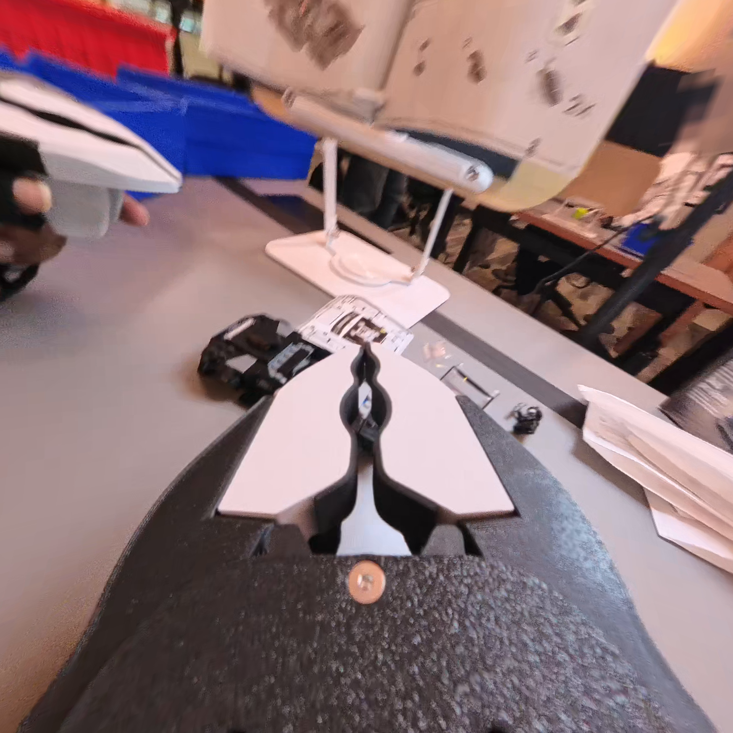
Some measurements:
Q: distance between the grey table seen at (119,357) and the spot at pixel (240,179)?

50.9 centimeters or so.

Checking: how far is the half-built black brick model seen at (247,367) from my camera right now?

The half-built black brick model seen at (247,367) sits about 21.4 centimeters away.

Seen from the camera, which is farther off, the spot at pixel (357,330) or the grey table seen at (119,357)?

The spot at pixel (357,330) is deeper.

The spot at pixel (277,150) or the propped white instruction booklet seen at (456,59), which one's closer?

The propped white instruction booklet seen at (456,59), I think.

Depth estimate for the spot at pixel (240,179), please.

Its depth is about 58.8 centimeters.

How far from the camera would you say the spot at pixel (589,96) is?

Somewhere near 19.9 centimeters.

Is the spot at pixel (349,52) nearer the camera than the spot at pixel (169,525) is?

nope

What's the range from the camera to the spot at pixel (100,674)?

About 4.2 centimeters from the camera.

